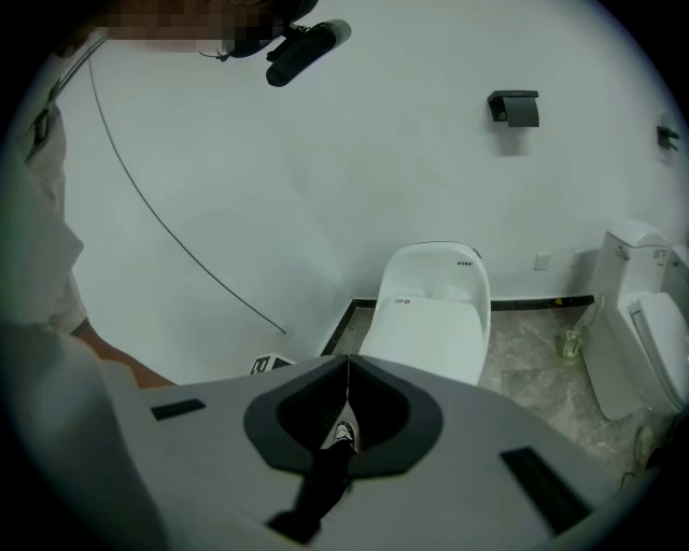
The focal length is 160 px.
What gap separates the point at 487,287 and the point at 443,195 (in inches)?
17.45

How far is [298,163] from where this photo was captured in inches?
31.85

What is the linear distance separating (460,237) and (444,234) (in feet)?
0.267

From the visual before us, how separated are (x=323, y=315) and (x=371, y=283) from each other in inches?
15.93

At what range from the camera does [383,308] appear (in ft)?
2.074

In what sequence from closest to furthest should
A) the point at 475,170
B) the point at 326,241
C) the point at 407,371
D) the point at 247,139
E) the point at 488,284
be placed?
the point at 407,371, the point at 488,284, the point at 475,170, the point at 247,139, the point at 326,241

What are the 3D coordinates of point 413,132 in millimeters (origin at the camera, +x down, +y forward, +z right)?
(-587, 515, 275)

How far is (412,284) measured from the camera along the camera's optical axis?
0.623 meters

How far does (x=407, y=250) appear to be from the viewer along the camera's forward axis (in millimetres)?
593

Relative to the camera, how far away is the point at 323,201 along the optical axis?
0.911 meters

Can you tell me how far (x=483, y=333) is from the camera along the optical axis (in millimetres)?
400

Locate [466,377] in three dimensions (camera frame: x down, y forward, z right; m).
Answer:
(0.271, 0.333, 0.318)

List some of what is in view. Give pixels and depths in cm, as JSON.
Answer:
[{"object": "toilet", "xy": [432, 313], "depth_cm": 51.0}]

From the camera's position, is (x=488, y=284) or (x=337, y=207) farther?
(x=337, y=207)

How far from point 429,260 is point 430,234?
0.924 ft

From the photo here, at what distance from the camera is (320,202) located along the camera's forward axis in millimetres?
925

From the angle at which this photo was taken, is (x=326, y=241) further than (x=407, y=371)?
Yes

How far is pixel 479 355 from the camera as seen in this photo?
14.20 inches
